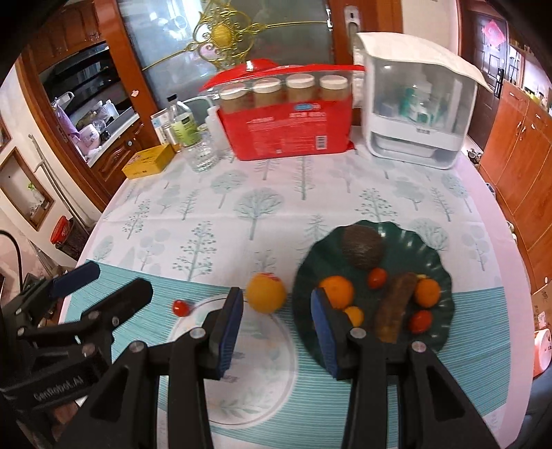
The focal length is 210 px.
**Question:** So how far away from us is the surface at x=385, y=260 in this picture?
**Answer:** About 11.3 inches.

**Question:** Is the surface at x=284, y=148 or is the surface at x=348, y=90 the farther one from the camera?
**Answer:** The surface at x=284, y=148.

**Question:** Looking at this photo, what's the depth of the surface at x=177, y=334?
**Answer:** About 11.0 inches.

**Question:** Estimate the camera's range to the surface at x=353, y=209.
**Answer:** About 14.3 inches.

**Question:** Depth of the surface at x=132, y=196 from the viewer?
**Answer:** About 20.5 inches.

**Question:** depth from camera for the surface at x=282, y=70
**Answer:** About 12.3 inches.

